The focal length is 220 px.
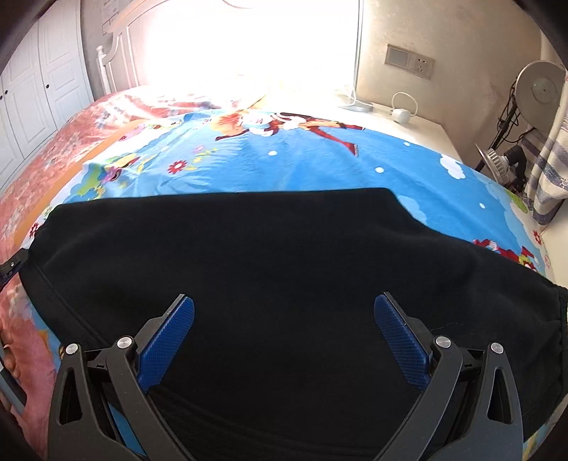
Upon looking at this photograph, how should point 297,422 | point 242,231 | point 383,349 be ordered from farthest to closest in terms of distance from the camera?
point 242,231
point 383,349
point 297,422

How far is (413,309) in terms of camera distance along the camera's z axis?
14.5 cm

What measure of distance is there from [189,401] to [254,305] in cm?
9.3

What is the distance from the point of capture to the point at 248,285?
167 millimetres

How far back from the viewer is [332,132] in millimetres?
371

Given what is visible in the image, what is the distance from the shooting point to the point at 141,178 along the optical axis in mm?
299

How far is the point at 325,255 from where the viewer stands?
17.8 cm

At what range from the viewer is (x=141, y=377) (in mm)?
50

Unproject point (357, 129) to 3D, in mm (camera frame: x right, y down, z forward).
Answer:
(143, -212, 387)

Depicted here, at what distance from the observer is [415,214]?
9.53 inches

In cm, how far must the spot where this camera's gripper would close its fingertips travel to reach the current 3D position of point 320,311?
3.8

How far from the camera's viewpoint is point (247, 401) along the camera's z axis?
0.11 meters

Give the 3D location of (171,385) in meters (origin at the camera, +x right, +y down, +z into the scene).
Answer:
(-0.085, 0.111, 0.117)

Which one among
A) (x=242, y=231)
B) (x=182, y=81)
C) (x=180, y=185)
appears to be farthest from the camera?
(x=182, y=81)

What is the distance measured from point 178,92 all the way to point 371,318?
94.3cm

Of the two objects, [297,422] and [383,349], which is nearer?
[297,422]

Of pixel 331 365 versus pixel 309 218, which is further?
pixel 309 218

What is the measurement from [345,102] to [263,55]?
0.38 m

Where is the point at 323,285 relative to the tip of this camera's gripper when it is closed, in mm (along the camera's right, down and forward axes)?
(28, 2, 35)

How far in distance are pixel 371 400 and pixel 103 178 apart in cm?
55.8

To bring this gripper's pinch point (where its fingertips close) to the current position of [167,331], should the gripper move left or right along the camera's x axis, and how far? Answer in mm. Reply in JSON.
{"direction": "left", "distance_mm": 52}

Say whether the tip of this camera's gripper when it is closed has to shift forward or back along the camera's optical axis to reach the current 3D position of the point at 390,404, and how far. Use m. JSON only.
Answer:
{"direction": "back", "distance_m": 0.023}

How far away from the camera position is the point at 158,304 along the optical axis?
155 millimetres

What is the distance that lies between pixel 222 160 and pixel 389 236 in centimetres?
25.9

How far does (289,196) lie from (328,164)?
0.12 m

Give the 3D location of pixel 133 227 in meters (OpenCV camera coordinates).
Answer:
(-0.178, -0.010, 0.211)

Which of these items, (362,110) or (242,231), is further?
(362,110)
